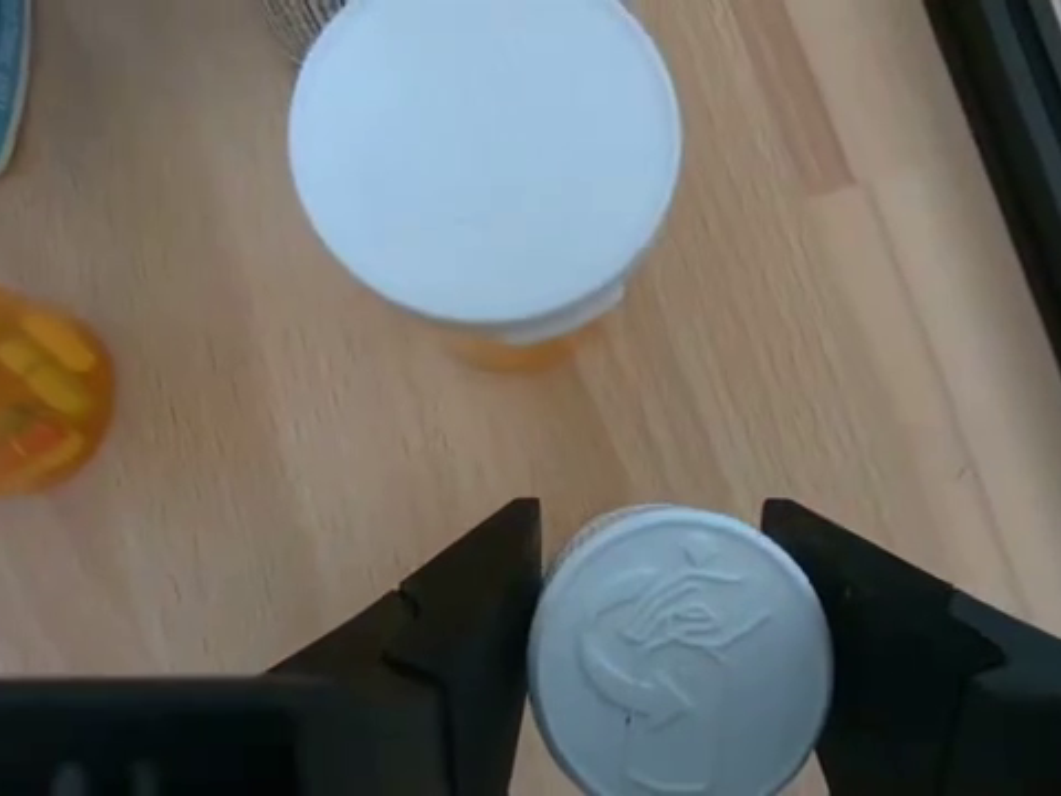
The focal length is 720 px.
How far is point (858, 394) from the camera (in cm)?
17.2
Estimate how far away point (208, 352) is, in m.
0.15
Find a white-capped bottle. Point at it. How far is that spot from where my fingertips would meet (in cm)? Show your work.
Where the fingertips would meet: at (661, 523), depth ≈ 10.9 cm
White-capped bottle: at (677, 648), depth ≈ 8.2 cm
Ahead = object depth - fingertip depth = 8.2 - 10.9 = -2.7 cm
Right of the fingertips ≈ -0.1 cm
Down from the fingertips ≈ 1.0 cm
Straight-line distance = sqrt(ahead^2 + right^2 + down^2) = sqrt((-2.7)^2 + (-0.1)^2 + 1.0^2) = 2.9 cm
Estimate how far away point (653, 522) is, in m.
0.09
